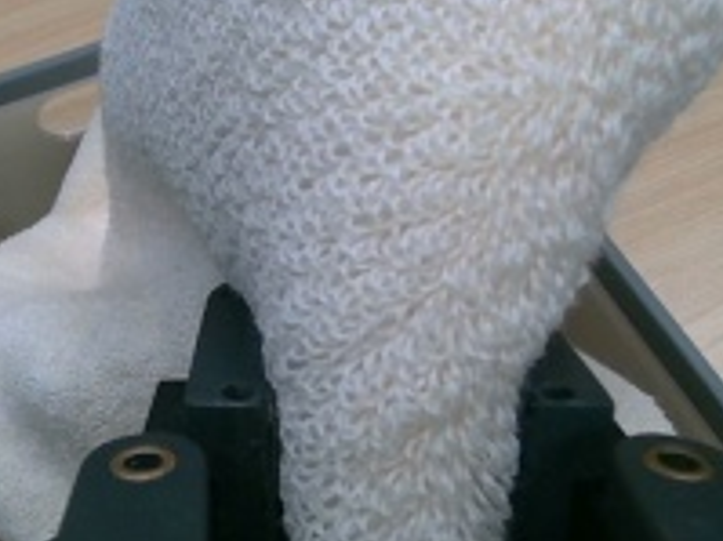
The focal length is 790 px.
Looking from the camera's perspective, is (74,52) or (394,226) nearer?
(394,226)

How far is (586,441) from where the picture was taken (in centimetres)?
8.1

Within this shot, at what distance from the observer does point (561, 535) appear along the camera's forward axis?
0.083m

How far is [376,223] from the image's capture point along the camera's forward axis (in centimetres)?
8.0

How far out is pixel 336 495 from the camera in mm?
79

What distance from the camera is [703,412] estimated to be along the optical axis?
0.217 metres

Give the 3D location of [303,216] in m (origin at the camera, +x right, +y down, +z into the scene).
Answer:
(-0.006, -0.006, 0.082)

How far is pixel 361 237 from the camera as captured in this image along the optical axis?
0.263ft

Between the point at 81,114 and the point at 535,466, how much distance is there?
252 millimetres

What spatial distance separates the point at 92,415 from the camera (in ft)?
0.394

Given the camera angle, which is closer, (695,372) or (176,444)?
(176,444)

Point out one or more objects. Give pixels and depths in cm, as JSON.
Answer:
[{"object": "towel", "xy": [397, 186], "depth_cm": 8.0}]

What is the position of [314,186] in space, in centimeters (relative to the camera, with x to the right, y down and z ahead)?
(-0.5, -0.9, 8.2)

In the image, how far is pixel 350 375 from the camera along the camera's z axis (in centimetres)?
7.9

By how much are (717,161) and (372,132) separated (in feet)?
1.062

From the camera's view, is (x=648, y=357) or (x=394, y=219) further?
(x=648, y=357)

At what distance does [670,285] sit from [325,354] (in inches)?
11.07
